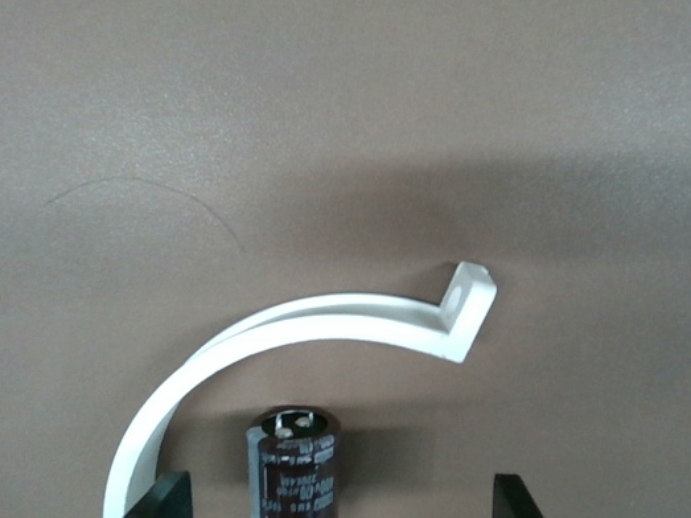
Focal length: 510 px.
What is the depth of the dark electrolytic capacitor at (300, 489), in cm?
16.0
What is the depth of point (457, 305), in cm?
15.2
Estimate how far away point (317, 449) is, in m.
0.157
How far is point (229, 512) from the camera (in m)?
0.190
